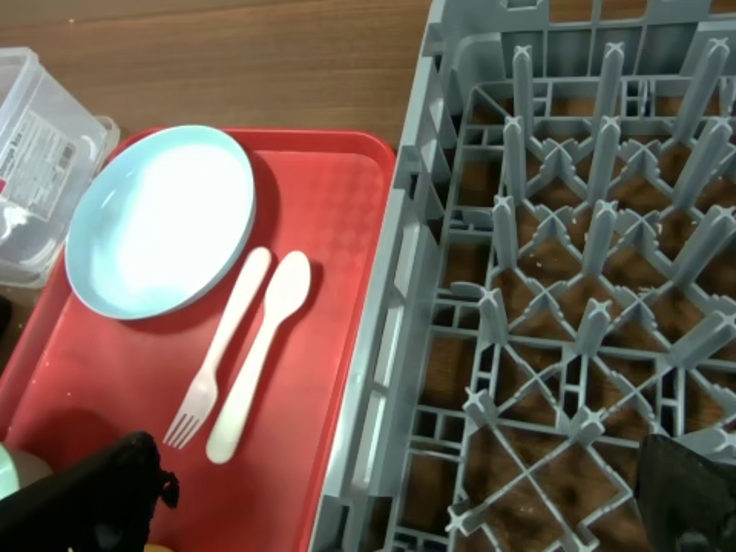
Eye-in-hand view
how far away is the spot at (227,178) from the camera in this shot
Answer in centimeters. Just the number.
43.9
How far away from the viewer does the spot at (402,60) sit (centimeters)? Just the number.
44.6
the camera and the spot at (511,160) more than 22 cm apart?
Yes
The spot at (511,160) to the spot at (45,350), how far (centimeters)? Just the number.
41.1
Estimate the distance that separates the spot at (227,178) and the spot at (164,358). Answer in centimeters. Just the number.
15.9
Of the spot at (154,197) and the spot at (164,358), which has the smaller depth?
spot at (164,358)
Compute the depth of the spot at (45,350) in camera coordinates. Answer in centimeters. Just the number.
43.8
